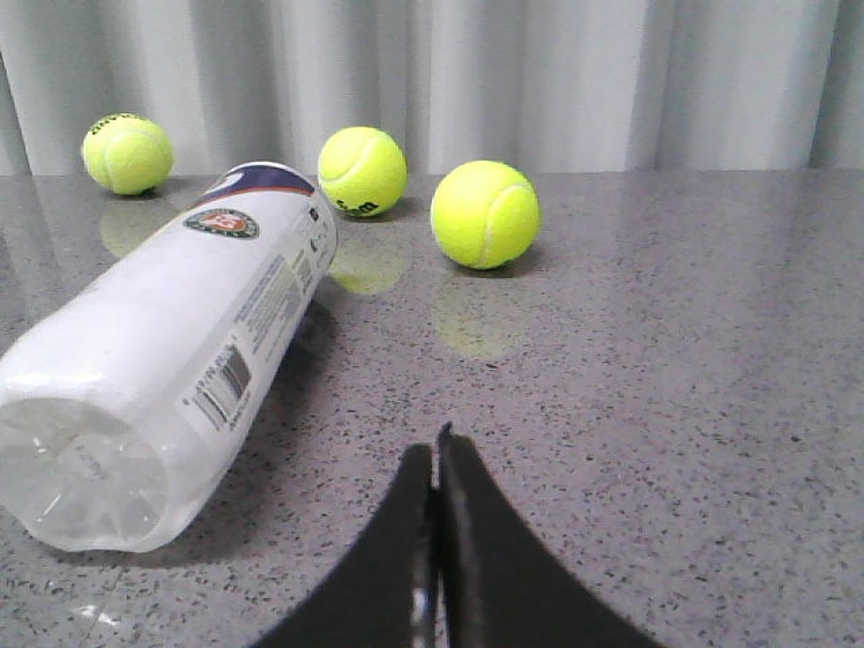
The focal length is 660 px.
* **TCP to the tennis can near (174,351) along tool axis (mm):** 84
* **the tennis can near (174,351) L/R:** left
